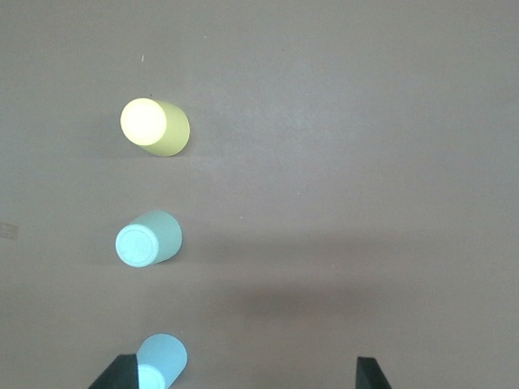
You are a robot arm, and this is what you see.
The width of the yellow cup is 6.7 centimeters.
